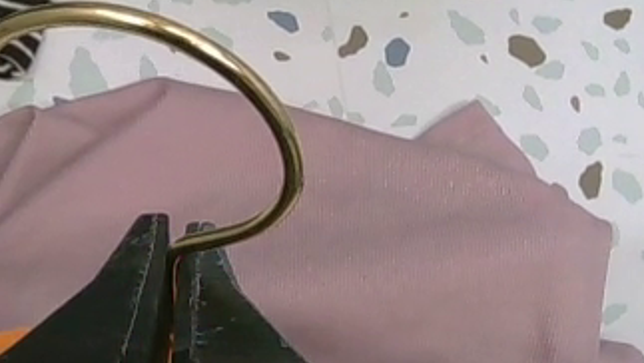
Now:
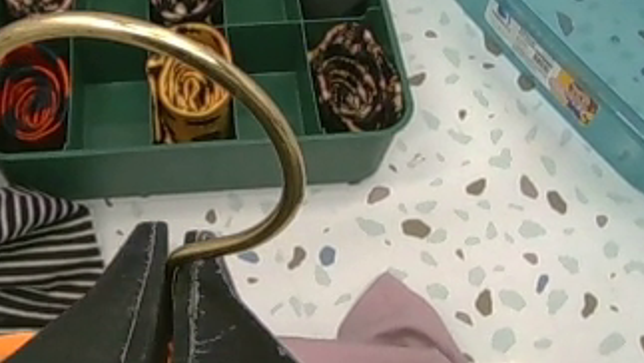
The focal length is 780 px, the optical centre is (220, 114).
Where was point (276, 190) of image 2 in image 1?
out of view
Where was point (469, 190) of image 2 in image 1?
[607, 19]
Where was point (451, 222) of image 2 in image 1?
[574, 56]
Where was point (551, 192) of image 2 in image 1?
out of view
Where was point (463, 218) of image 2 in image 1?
[591, 55]
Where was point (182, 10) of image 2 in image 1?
out of view
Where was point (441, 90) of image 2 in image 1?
out of view
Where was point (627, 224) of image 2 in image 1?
out of view
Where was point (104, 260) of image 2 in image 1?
out of view
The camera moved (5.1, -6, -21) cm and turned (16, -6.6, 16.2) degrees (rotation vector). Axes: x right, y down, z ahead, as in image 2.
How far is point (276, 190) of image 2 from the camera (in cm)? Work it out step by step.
Same point in image 1: out of view, so can't triangulate
Depth by eye ~ 59.6 cm
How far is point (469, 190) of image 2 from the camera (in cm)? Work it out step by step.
Same point in image 1: (607, 19)
Lens distortion: small
With the camera's turn undone = (607, 19) rotated by (-16, 6.6, -16.2) degrees = (705, 113)
Shift in x = 705 - 469 = 236 px
Pixels from centre = 705 - 220 = 485 px
Depth = (focal length * move right - pixels from centre * move ahead) / shift = (780 * 5.1 - 485 * (-21)) / 236 = (3978 - (-10185)) / 236 = 14163 / 236 = 60.0 cm
